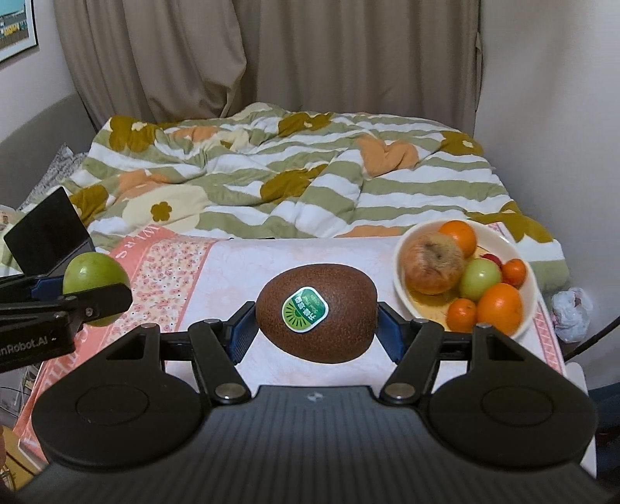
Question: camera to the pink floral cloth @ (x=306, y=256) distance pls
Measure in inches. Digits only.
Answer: 15.4

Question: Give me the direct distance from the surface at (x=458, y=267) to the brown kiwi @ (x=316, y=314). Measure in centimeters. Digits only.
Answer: 23.5

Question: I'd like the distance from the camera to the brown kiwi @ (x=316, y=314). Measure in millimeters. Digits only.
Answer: 112

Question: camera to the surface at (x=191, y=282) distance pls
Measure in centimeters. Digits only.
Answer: 36.6

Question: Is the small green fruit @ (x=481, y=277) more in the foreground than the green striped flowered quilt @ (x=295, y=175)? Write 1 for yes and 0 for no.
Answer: 1

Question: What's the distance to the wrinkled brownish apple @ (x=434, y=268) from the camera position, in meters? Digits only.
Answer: 0.286

